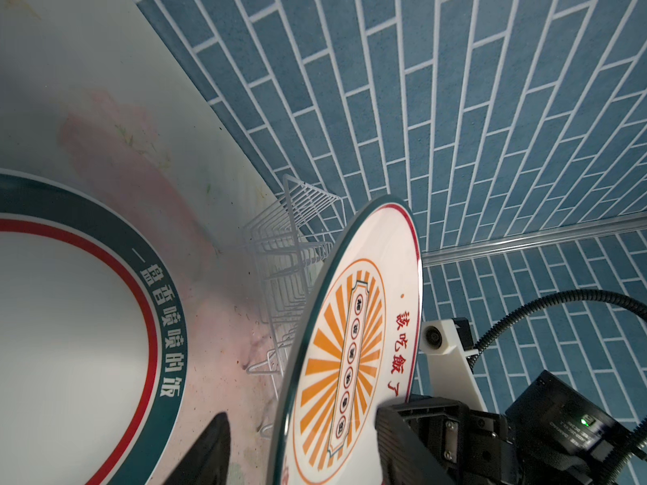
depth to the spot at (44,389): 14 centimeters
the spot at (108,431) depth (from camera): 17 centimeters
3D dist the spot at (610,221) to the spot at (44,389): 110 centimeters
